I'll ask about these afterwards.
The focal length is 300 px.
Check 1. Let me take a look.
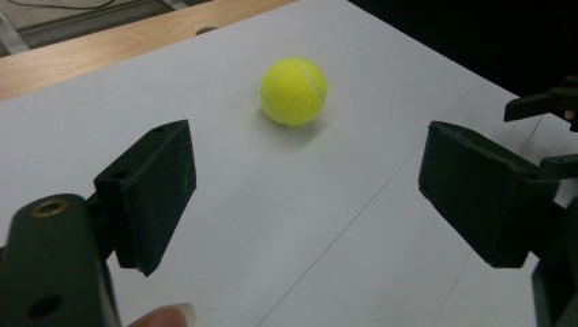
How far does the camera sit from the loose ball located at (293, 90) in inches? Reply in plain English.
Maybe 10.6 inches.
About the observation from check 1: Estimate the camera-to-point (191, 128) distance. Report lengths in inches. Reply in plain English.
It's roughly 11.3 inches from the lens.
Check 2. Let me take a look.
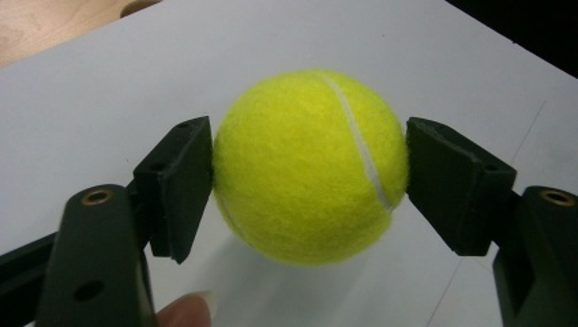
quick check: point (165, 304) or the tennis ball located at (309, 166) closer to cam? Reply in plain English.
Going with the tennis ball located at (309, 166).
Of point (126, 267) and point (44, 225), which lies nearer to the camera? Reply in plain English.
Should be point (126, 267).
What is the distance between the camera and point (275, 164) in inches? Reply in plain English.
Roughly 2.9 inches.
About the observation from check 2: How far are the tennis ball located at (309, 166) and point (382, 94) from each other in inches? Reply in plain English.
7.5 inches
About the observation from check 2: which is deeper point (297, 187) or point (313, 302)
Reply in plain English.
point (313, 302)
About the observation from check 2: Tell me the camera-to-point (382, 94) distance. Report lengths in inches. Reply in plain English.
9.4 inches or so.
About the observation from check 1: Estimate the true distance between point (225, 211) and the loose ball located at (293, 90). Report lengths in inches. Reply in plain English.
I get 4.8 inches.
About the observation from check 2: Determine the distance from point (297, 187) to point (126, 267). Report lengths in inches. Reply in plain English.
Just about 1.6 inches.
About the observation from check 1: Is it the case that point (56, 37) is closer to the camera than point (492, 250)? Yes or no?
no
